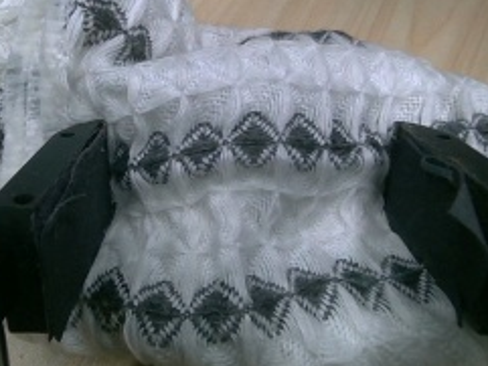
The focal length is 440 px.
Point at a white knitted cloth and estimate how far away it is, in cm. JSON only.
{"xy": [256, 278], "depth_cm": 7.5}
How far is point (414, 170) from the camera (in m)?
0.079
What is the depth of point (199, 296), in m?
0.073
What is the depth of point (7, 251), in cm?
6.0
